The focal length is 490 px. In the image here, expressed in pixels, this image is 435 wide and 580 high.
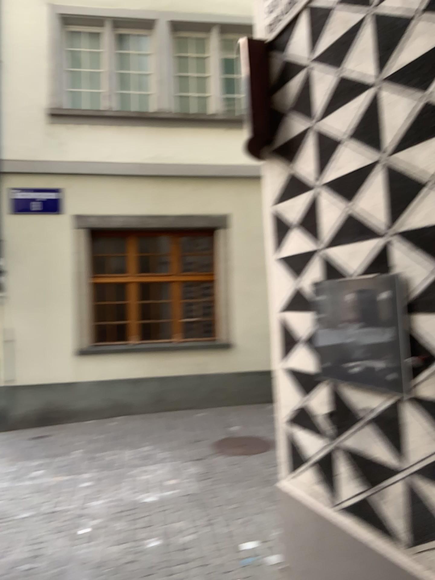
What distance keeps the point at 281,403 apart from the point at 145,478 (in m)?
2.98

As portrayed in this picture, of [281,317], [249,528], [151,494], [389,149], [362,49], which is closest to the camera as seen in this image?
[389,149]

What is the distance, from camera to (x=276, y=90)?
2340 millimetres

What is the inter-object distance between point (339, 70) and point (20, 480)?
15.5 feet

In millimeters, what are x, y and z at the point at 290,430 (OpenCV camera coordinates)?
(329, 653, 2242)

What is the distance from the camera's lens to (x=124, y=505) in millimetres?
4125

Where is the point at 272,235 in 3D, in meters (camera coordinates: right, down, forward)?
(0.26, -0.25, 2.35)

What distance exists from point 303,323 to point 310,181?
0.61 m

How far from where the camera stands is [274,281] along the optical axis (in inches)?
95.4

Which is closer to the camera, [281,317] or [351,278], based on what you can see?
[351,278]

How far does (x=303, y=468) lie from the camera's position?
2.18 metres

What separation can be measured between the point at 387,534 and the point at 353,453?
0.29m

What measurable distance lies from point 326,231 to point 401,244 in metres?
0.43

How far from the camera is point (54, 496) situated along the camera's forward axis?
4.40 meters

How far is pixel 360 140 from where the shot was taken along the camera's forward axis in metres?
1.76

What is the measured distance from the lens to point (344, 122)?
1.85m

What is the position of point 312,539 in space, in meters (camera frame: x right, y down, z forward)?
(0.40, 1.06, 2.06)

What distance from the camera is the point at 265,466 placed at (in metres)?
4.87

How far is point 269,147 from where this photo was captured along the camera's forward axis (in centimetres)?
239

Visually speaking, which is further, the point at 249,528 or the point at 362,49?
the point at 249,528

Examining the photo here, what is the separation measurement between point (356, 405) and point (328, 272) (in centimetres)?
53

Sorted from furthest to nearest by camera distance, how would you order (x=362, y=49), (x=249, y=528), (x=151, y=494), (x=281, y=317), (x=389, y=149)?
(x=151, y=494) > (x=249, y=528) > (x=281, y=317) > (x=362, y=49) > (x=389, y=149)

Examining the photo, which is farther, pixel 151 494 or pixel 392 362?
pixel 151 494
